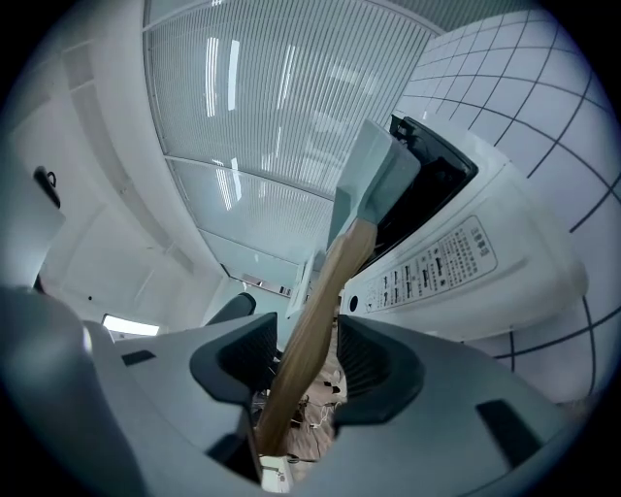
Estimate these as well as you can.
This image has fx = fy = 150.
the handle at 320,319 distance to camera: 0.09 meters
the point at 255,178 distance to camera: 0.95 meters
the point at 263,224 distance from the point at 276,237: 0.19 meters
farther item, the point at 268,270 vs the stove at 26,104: Stove not visible
